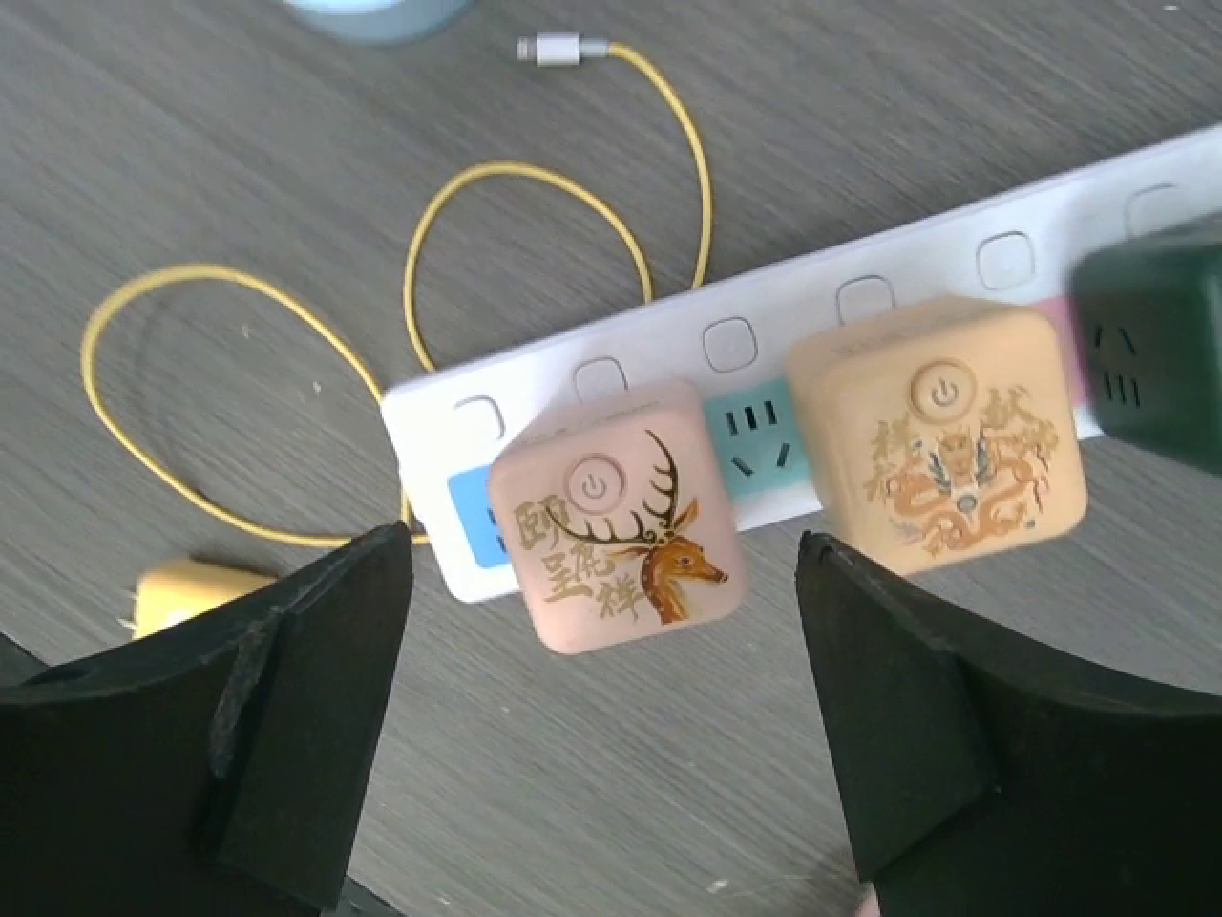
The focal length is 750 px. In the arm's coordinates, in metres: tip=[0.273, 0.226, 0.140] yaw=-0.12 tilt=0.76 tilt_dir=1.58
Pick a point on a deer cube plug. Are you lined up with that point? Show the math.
Deer cube plug: pixel (608, 512)
Spot straight below the gripper: (618, 515)
Offset right in the picture ≈ -0.002 m
Offset up in the picture ≈ 0.000 m
Picture right, in the arm's axes = (cos(yaw), sin(yaw)) = (cos(-0.12), sin(-0.12)) = (0.993, -0.120)
Picture up, in the arm's axes = (-sin(yaw), cos(yaw)) = (0.120, 0.993)
Move = offset right × picture right + offset up × picture up = -0.002 × (0.993, -0.120) + 0.000 × (0.120, 0.993) = (-0.002, 0.000) m
Goal = tip + move = (0.273, 0.226) + (-0.002, 0.000) = (0.271, 0.226) m
Distance to move = √((-0.002)² + 0.000²) = 0.002 m
Lined up (within 0.02 m)? 0.002 < 0.02, so yes
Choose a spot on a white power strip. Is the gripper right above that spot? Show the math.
White power strip: pixel (650, 354)
Spot straight below the gripper: (618, 515)
Offset right in the picture ≈ 0.003 m
Offset up in the picture ≈ 0.040 m
Picture right, in the arm's axes = (cos(yaw), sin(yaw)) = (cos(-0.12), sin(-0.12)) = (0.993, -0.120)
Picture up, in the arm's axes = (-sin(yaw), cos(yaw)) = (0.120, 0.993)
Move = offset right × picture right + offset up × picture up = 0.003 × (0.993, -0.120) + 0.040 × (0.120, 0.993) = (0.008, 0.039) m
Goal = tip + move = (0.273, 0.226) + (0.008, 0.039) = (0.281, 0.265) m
Distance to move = √(0.008² + 0.039²) = 0.040 m
Lined up (within 0.02 m)? 0.040 ≥ 0.02, so no
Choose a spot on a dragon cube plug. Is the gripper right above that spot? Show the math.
Dragon cube plug: pixel (938, 430)
Spot straight below the gripper: (618, 515)
Offset right in the picture ≈ 0.074 m
Offset up in the picture ≈ 0.021 m
Picture right, in the arm's axes = (cos(yaw), sin(yaw)) = (cos(-0.12), sin(-0.12)) = (0.993, -0.120)
Picture up, in the arm's axes = (-sin(yaw), cos(yaw)) = (0.120, 0.993)
Move = offset right × picture right + offset up × picture up = 0.074 × (0.993, -0.120) + 0.021 × (0.120, 0.993) = (0.076, 0.012) m
Goal = tip + move = (0.273, 0.226) + (0.076, 0.012) = (0.349, 0.238) m
Distance to move = √(0.076² + 0.012²) = 0.077 m
Lined up (within 0.02 m)? 0.077 ≥ 0.02, so no
